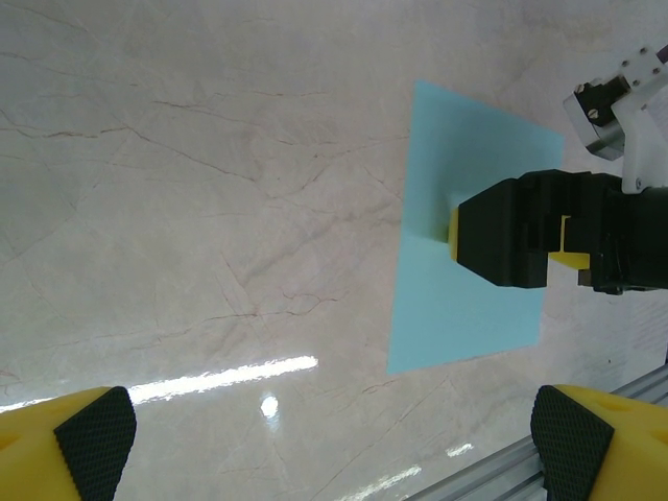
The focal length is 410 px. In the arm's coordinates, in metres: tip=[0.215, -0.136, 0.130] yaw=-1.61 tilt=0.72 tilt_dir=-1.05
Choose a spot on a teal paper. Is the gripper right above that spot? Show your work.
Teal paper: pixel (451, 317)
Spot straight below the gripper: (178, 309)
Error right in the picture ~ 0.195 m
Error up in the picture ~ -0.034 m
Picture right, in the arm's axes = (cos(yaw), sin(yaw)) = (cos(-1.61), sin(-1.61)) = (-0.039, -0.999)
Picture up, in the arm's axes = (-sin(yaw), cos(yaw)) = (0.999, -0.039)
Move = error right * picture right + error up * picture up = 0.195 * (-0.039, -0.999) + (-0.034) * (0.999, -0.039) = (-0.042, -0.193) m
Target = tip + move = (0.215, -0.136) + (-0.042, -0.193) = (0.173, -0.329) m
Length of the move = sqrt((-0.042)**2 + (-0.193)**2) = 0.198 m
Lined up (within 0.02 m)? 0.198 >= 0.02, so no
